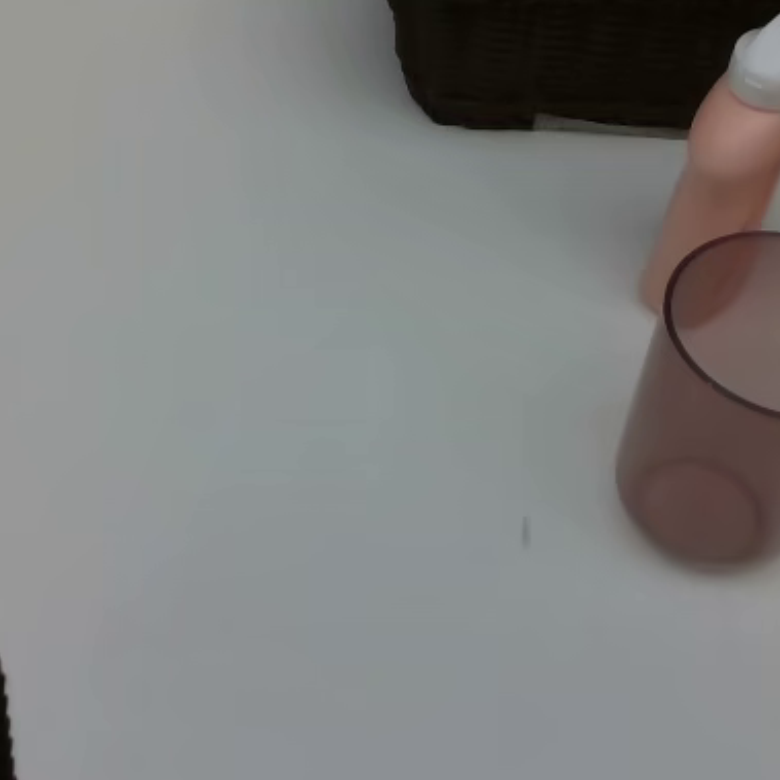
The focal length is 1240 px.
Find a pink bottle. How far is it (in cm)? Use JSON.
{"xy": [731, 163], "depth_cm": 41.1}
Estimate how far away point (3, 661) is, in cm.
38.1
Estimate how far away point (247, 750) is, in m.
0.369
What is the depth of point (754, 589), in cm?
40.9
